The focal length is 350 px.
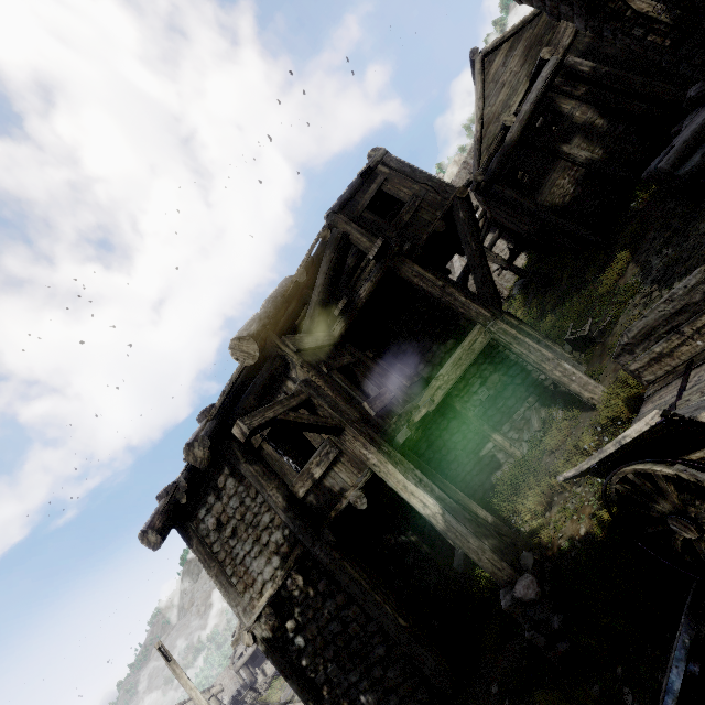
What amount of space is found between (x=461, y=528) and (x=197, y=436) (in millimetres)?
4863

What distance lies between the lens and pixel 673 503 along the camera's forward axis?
294 cm

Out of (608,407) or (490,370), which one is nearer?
(608,407)

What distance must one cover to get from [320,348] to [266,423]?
12.8 feet

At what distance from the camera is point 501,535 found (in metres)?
5.23

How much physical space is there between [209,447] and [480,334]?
19.1 feet

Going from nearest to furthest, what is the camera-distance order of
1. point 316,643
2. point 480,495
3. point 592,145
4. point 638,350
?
point 638,350 < point 316,643 < point 480,495 < point 592,145

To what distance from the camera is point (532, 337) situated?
901cm

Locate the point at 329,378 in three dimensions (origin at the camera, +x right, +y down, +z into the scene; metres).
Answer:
(-0.44, 0.50, 6.83)

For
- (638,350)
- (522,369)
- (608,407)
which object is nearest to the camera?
(638,350)

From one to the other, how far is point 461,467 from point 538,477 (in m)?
3.43

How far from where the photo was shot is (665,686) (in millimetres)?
2334

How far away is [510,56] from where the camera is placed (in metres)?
15.2

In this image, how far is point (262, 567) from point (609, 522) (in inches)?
240

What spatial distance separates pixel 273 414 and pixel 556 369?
5.61 metres

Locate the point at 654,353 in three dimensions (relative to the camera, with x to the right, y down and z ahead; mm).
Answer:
(3471, 6, 4047)

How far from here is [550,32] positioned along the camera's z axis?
14555 millimetres

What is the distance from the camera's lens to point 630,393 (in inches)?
226

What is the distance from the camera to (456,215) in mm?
9625

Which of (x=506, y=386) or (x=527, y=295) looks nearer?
(x=506, y=386)

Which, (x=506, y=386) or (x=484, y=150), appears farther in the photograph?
(x=484, y=150)

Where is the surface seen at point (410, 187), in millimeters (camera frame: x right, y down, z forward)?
(1650, -4697, 10055)

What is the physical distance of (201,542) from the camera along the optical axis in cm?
774
